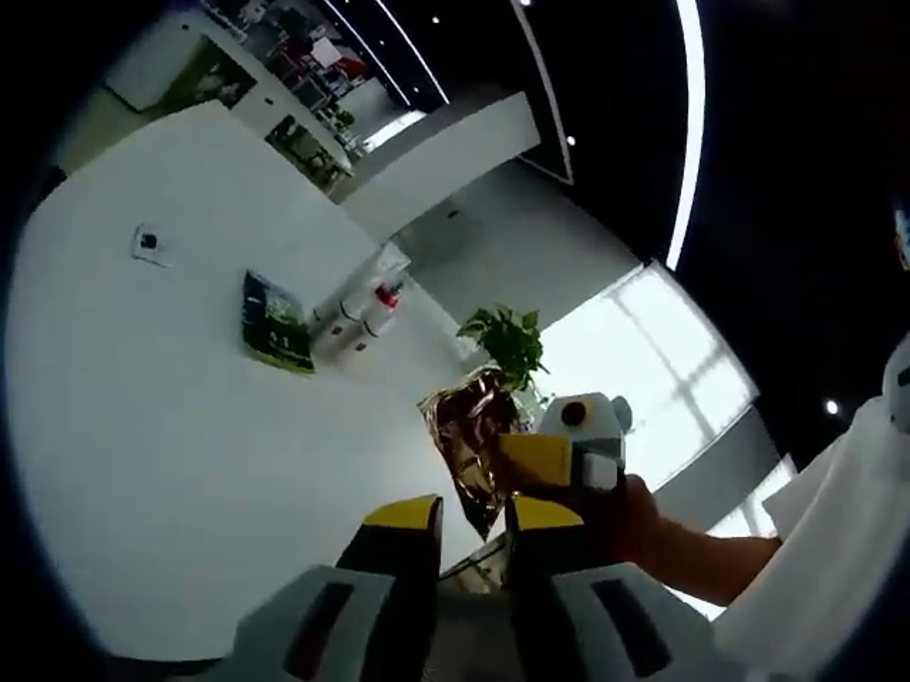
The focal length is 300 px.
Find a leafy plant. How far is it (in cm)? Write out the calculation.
Position in the image: (504, 333)
Endpoints: (484, 309), (537, 368)
Size in pixels = sqrt((537 - 484)**2 + (368 - 309)**2) = 79 px
Actual size ~ 33.6 cm
Depth = focal length * actual size / size in pixels = 300 * 33.6 / 79 = 127.6 cm
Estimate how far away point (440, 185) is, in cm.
261.2
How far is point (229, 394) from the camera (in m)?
0.22
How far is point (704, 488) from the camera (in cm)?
173.6
